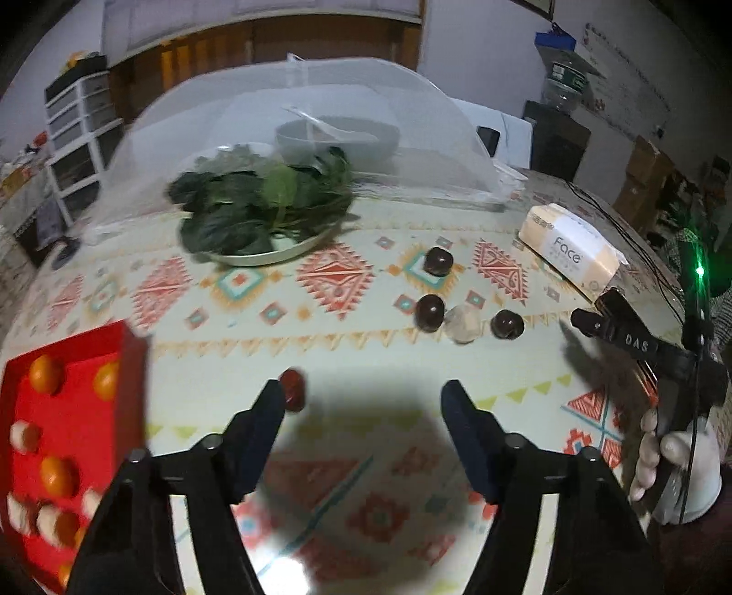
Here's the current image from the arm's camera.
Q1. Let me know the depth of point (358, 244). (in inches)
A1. around 11.7 inches

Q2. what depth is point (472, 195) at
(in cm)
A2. around 36.1 centimeters

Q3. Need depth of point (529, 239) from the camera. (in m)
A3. around 0.319 meters

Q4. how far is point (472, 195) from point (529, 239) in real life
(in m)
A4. around 0.104 meters

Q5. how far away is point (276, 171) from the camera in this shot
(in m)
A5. around 0.255 meters

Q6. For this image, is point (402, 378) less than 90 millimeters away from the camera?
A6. no

